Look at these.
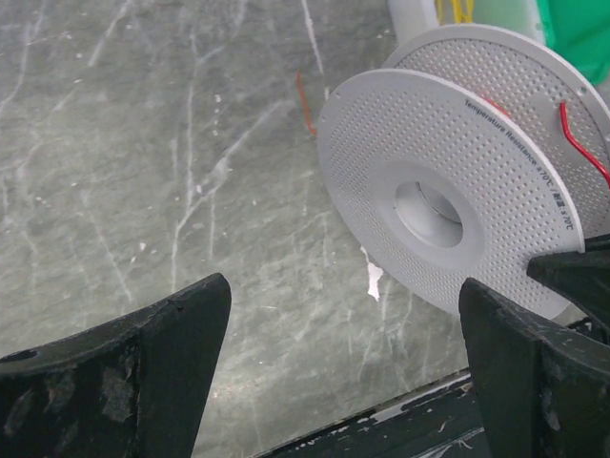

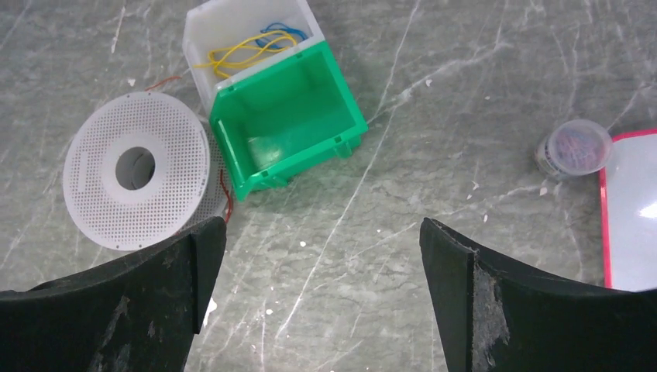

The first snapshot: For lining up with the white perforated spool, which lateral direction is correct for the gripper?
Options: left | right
right
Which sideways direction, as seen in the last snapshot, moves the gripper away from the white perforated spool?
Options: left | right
right
